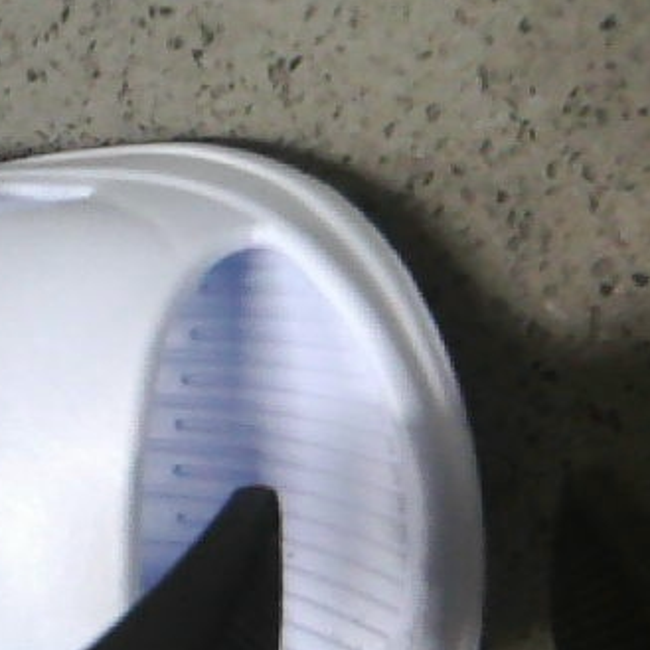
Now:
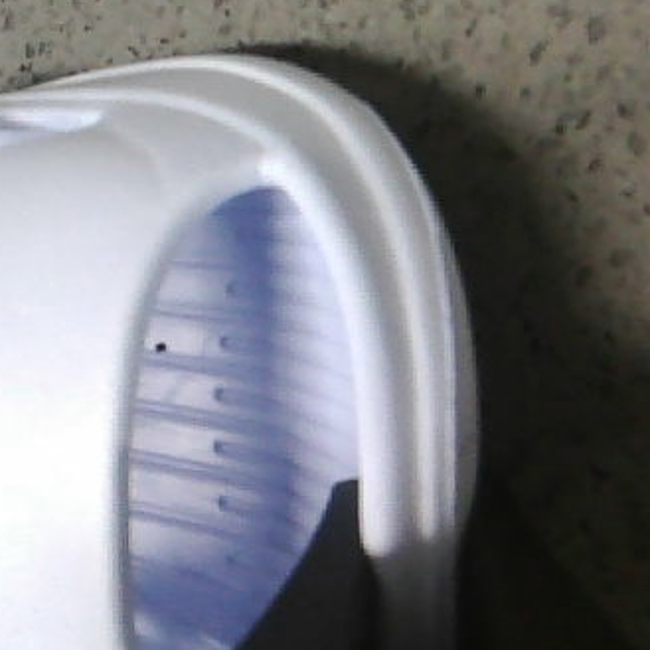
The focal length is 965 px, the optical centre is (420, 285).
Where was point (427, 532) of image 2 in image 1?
moved
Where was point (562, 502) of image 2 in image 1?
hidden
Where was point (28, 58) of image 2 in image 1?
out of view
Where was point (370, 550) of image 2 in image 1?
moved
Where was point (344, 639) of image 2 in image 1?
on the gripper
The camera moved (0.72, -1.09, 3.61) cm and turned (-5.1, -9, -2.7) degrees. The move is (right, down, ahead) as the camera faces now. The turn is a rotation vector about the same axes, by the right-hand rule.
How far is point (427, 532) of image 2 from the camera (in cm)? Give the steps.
Same point in image 1: it moved, so can't triangulate
Depth by eye ≈ 9.6 cm
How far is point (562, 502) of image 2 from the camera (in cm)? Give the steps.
Same point in image 1: hidden, so can't triangulate
Depth by eye ≈ 13.2 cm
